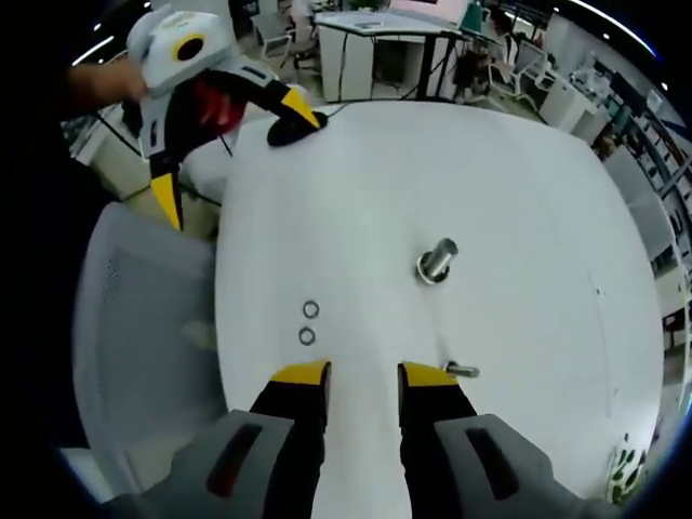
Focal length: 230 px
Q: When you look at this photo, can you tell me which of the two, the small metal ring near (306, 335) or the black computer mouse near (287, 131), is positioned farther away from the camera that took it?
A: the black computer mouse
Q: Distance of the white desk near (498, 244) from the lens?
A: 0.258 m
